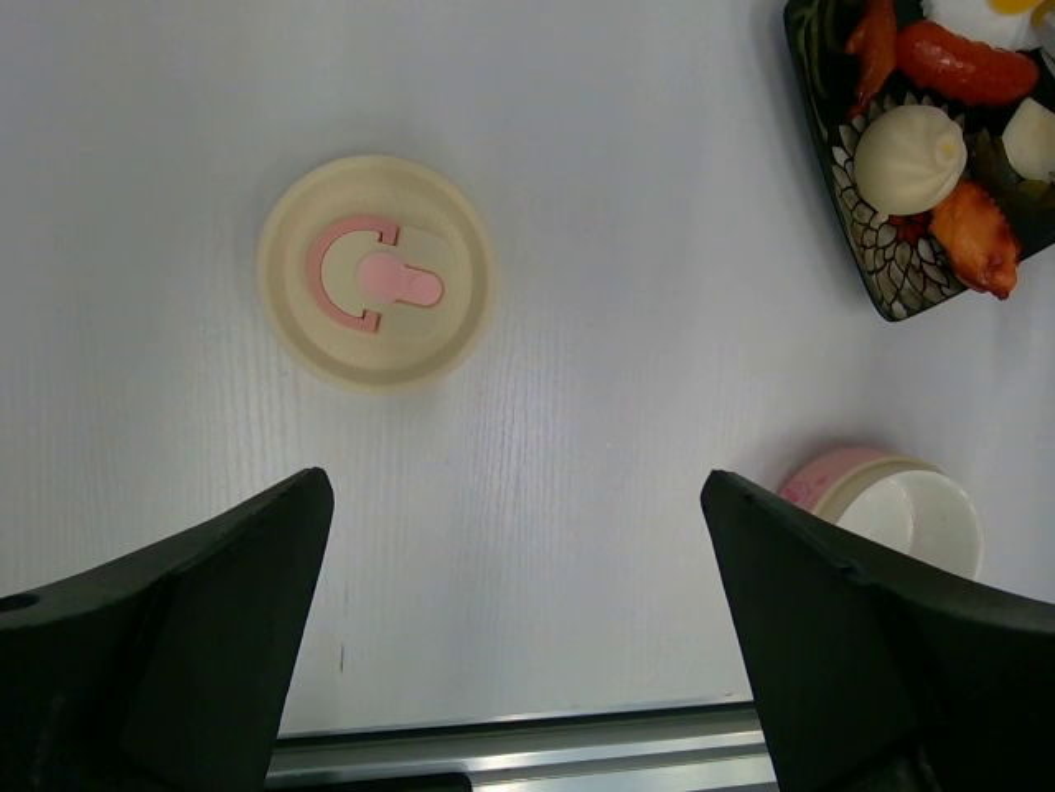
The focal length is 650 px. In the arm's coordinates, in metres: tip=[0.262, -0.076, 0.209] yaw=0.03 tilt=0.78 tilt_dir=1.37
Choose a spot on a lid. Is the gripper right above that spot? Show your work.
Lid: pixel (375, 259)
Going straight down, the gripper lands at: (441, 394)
Offset right in the picture ≈ -0.034 m
Offset up in the picture ≈ 0.068 m
Picture right, in the arm's axes = (cos(yaw), sin(yaw)) = (cos(0.03), sin(0.03)) = (1.000, 0.030)
Picture up, in the arm's axes = (-sin(yaw), cos(yaw)) = (-0.030, 1.000)
Move = offset right * picture right + offset up * picture up = -0.034 * (1.000, 0.030) + 0.068 * (-0.030, 1.000) = (-0.036, 0.067) m
New position = tip + move = (0.262, -0.076) + (-0.036, 0.067) = (0.226, -0.009) m
Distance to move = sqrt((-0.036)^2 + 0.067^2) = 0.076 m
Lined up (within 0.02 m)? 0.076 >= 0.02, so no
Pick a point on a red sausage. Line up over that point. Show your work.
Red sausage: pixel (973, 73)
Going straight down, the gripper lands at: (441, 394)
Offset right in the picture ≈ 0.289 m
Offset up in the picture ≈ 0.180 m
Picture right, in the arm's axes = (cos(yaw), sin(yaw)) = (cos(0.03), sin(0.03)) = (1.000, 0.030)
Picture up, in the arm's axes = (-sin(yaw), cos(yaw)) = (-0.030, 1.000)
Move = offset right * picture right + offset up * picture up = 0.289 * (1.000, 0.030) + 0.180 * (-0.030, 1.000) = (0.284, 0.189) m
New position = tip + move = (0.262, -0.076) + (0.284, 0.189) = (0.546, 0.113) m
Distance to move = sqrt(0.284^2 + 0.189^2) = 0.341 m
Lined up already (within 0.02 m)? 0.341 >= 0.02, so no
